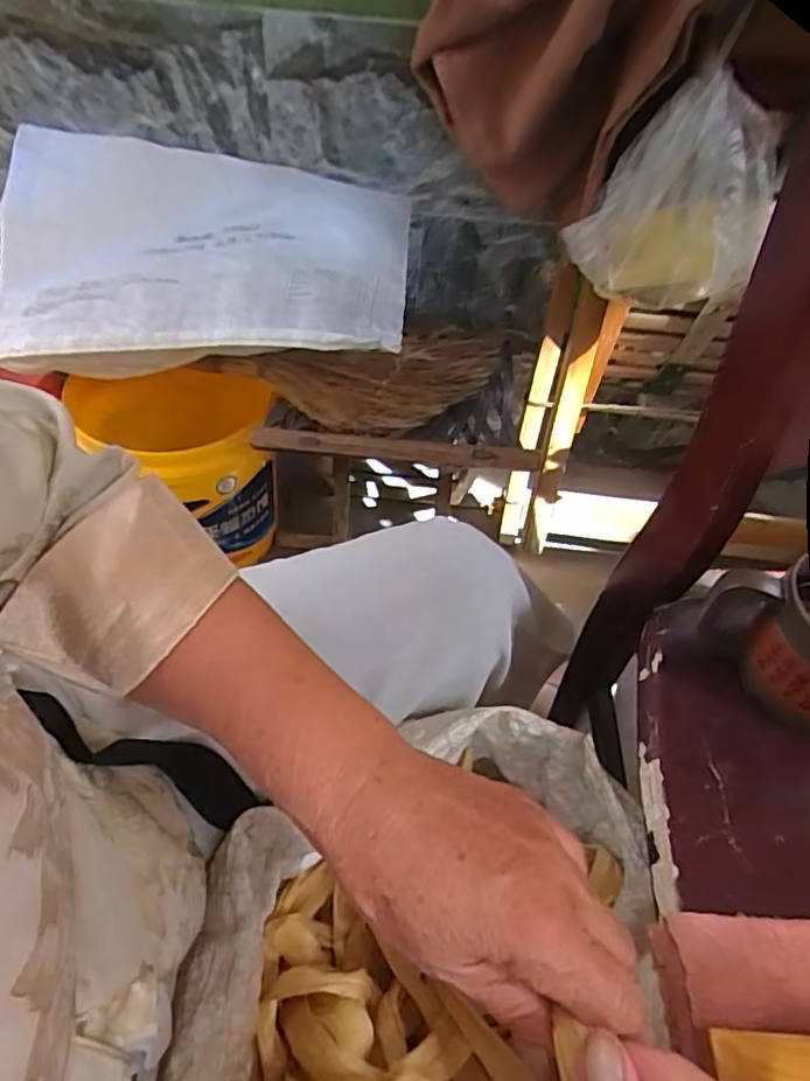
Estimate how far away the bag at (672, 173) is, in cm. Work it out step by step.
Opposite edges: (755, 102), (603, 299)
True span ≈ 22.3 cm
Span in pixels = √((755 − 603)² + (299 − 102)²) = 249 px
Focal length ≈ 680 px
Distance from the camera = focal length × true span / span in pixels = 680 × 22.3 / 249 = 60.9 cm
